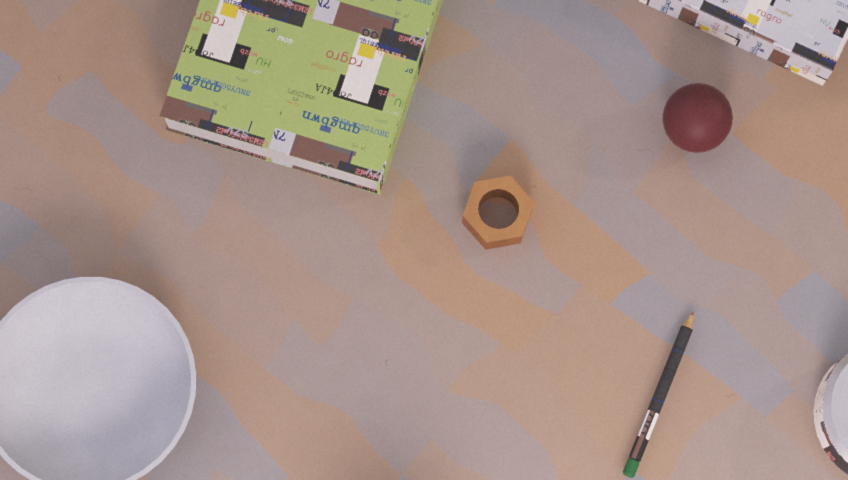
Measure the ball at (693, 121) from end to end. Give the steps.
Actual size ≈ 4.2 cm
Endpoints: (672, 142), (722, 93)
Size in the image = √((722 − 672)² + (142 − 93)²) = 70 px
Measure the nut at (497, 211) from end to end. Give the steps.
Actual size ≈ 4.7 cm
Endpoints: (485, 248), (510, 176)
Size in the image = √((510 − 485)² + (248 − 176)²) = 76 px
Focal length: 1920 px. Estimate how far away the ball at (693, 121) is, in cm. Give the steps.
Depth = focal length × actual size ÷ size in the image = 1920 × 4.2 ÷ 70 = 115.2 cm
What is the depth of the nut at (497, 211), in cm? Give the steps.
Depth = focal length × actual size ÷ size in the image = 1920 × 4.7 ÷ 76 = 118.7 cm
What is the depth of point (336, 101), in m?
1.17
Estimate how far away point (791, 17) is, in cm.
118.4
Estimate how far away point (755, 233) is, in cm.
118.5
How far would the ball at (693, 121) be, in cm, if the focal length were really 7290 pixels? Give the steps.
Depth = focal length × actual size ÷ size in the image = 7290 × 4.2 ÷ 70 = 437.4 cm
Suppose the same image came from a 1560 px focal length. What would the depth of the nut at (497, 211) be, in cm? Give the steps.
Depth = focal length × actual size ÷ size in the image = 1560 × 4.7 ÷ 76 = 96.5 cm
